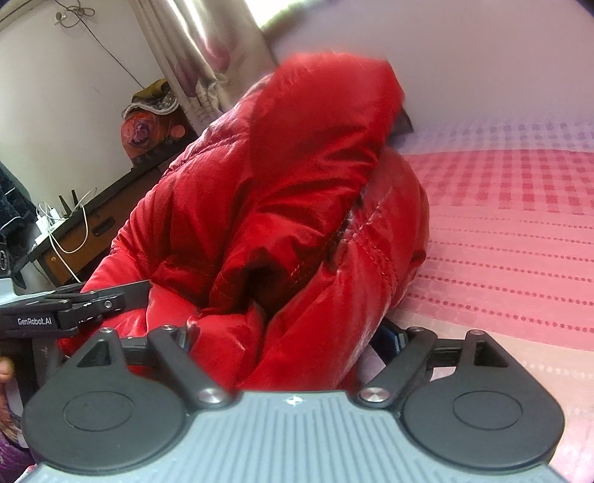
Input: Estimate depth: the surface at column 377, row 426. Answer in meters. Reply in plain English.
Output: About 0.045 m.
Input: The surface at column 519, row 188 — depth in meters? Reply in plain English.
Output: Approximately 0.198 m.
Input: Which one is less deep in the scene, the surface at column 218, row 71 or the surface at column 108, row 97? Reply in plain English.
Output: I'd say the surface at column 218, row 71.
